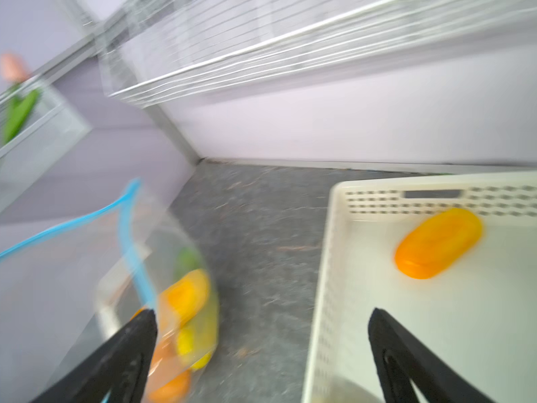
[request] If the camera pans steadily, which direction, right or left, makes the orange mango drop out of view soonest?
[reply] left
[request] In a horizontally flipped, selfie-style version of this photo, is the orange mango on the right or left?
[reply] left
